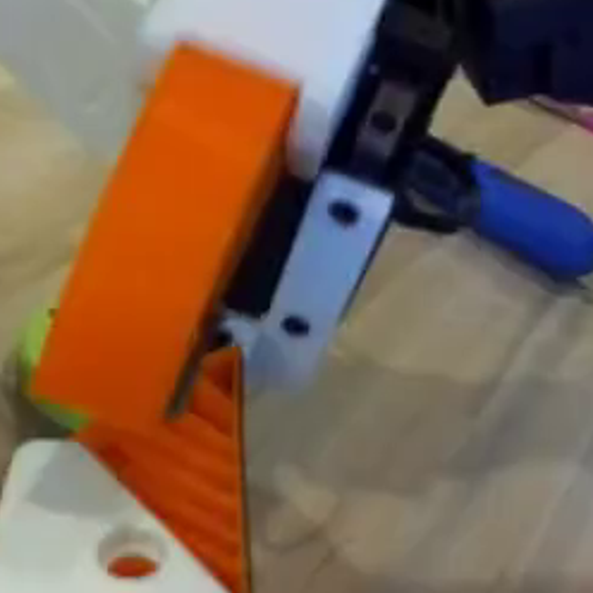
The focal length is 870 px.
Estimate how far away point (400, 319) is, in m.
0.514
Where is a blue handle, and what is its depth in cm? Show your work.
Location: (529, 221)
Edges: (515, 253), (548, 195)
Size in pixels = √((548 − 515)² + (253 − 195)²) = 67 px
True size ≈ 4.4 cm
Distance = focal length × true size ÷ size in pixels = 870 × 4.4 ÷ 67 = 57.1 cm
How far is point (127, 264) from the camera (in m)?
0.109
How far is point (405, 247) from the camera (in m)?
0.584
